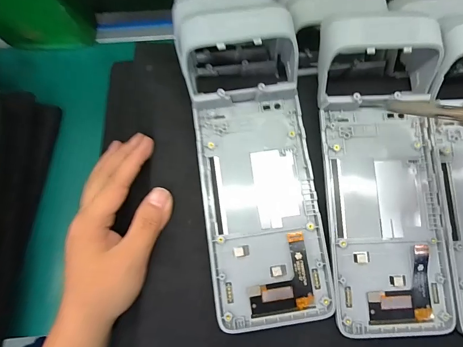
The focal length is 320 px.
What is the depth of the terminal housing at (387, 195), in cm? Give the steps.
Opposite edges: (378, 14), (393, 338)
Actual span ≈ 23.1 cm
Apparent span = √((393 - 378)² + (338 - 14)²) = 324 px
Distance from the camera = focal length × actual span / apparent span = 320 × 23.1 / 324 = 22.8 cm
